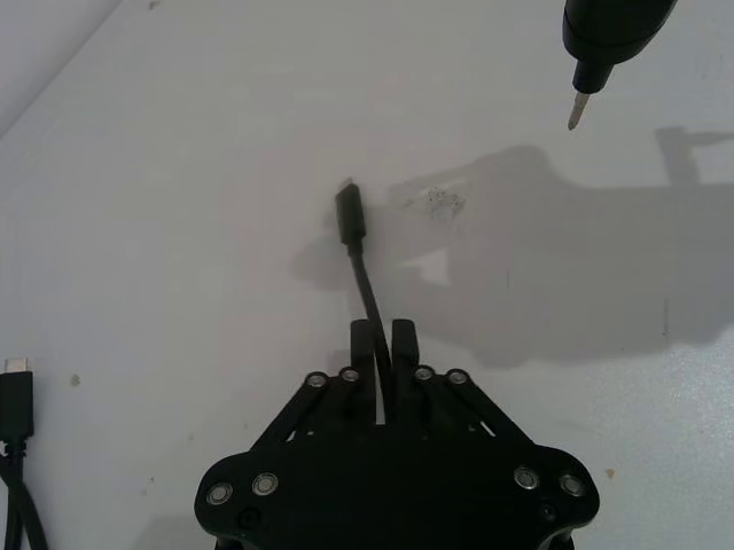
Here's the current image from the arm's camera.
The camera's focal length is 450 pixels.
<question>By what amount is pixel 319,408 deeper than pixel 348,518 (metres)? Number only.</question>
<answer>0.046</answer>
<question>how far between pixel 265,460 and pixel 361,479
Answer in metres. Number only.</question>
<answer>0.024</answer>
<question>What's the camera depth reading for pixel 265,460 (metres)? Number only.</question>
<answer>0.108</answer>
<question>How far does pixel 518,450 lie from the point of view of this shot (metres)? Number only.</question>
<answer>0.108</answer>
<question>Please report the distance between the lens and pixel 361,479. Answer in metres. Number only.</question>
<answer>0.103</answer>
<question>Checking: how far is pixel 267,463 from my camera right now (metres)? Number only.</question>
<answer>0.107</answer>
